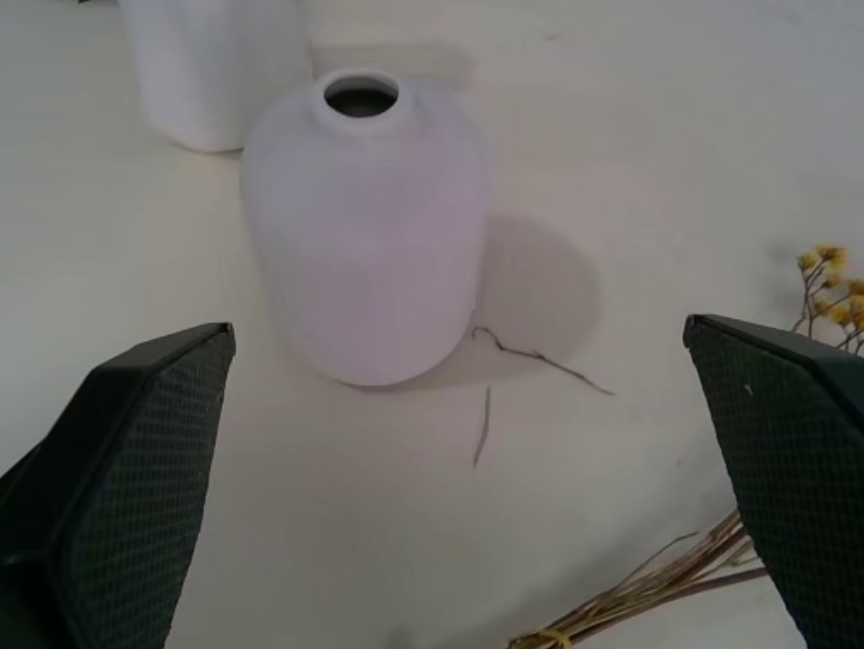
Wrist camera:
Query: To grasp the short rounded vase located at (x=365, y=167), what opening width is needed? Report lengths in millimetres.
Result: 68 millimeters.
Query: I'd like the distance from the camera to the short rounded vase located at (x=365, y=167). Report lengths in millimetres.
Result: 175 millimeters.
